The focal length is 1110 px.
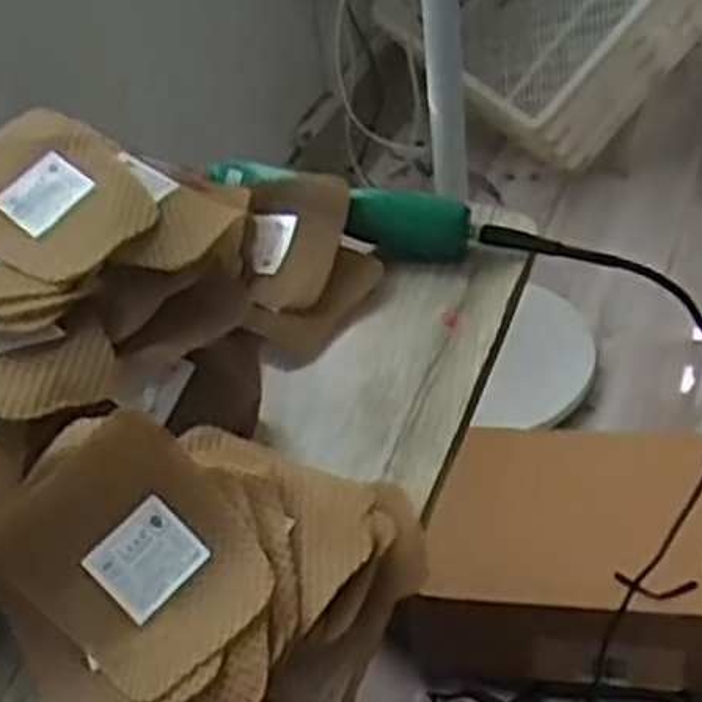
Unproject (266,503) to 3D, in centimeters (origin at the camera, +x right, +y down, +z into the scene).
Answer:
(-4.1, 7.4, 53.4)

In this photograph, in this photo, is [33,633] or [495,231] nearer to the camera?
[33,633]

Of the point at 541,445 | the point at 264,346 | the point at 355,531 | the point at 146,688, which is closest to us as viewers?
the point at 146,688

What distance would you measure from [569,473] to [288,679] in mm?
775

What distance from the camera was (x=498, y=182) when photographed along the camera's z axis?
183.5cm

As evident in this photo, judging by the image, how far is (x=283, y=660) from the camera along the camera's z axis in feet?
1.60

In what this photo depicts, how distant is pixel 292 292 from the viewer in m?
0.73

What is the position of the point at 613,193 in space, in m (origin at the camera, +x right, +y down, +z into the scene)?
(0.441, -0.263, 1.868)

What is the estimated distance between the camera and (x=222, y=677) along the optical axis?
47.4 centimetres

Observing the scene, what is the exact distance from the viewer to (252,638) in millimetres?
481

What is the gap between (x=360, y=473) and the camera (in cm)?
63.0

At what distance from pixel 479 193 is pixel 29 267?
117.7 centimetres

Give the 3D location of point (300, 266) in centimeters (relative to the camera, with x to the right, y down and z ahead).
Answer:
(-3.4, -5.7, 75.1)

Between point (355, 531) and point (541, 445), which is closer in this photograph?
point (355, 531)

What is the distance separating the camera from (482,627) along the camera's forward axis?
3.565 feet

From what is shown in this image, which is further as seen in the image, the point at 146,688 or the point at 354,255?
the point at 354,255

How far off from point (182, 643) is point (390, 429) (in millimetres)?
195

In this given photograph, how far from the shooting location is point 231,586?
50.2cm

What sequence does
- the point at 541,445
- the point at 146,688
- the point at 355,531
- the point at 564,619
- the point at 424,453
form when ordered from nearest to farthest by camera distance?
the point at 146,688 < the point at 355,531 < the point at 424,453 < the point at 564,619 < the point at 541,445

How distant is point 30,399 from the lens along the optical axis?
539mm

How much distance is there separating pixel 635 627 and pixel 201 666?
670 mm

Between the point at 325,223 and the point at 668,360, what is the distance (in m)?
0.86

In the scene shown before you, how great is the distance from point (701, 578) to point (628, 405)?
391 millimetres
